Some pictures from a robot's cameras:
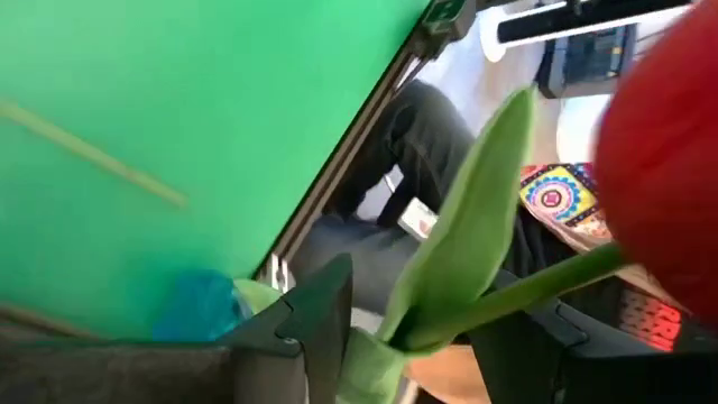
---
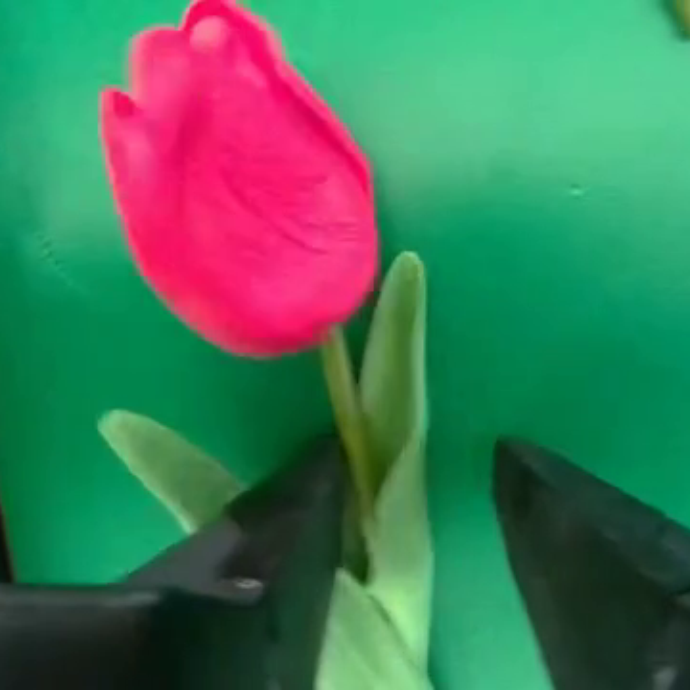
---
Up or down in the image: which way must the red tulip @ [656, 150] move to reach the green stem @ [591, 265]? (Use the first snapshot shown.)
down

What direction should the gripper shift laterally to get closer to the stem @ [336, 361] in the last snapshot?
left

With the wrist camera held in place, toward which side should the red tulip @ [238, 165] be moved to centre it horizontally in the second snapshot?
right

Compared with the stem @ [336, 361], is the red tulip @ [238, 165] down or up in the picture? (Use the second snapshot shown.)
up

